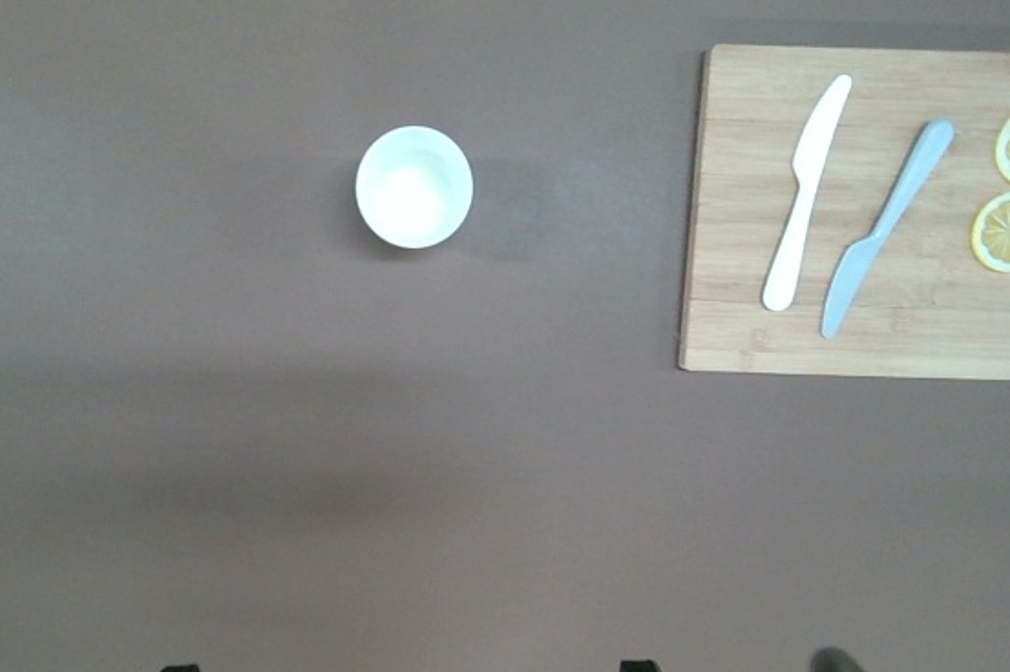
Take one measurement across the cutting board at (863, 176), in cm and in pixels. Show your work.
Actual span ≈ 23.6 cm
Endpoints: (858, 373), (867, 50)
Span in pixels = √((867 − 858)² + (373 − 50)²) = 323 px
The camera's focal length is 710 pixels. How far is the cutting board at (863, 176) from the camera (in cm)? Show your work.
Distance = focal length × actual span ÷ span in pixels = 710 × 23.6 ÷ 323 = 51.9 cm
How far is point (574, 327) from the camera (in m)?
0.556
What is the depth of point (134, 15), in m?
0.512
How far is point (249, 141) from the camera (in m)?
0.529
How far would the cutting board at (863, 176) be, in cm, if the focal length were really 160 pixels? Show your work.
Distance = focal length × actual span ÷ span in pixels = 160 × 23.6 ÷ 323 = 11.7 cm
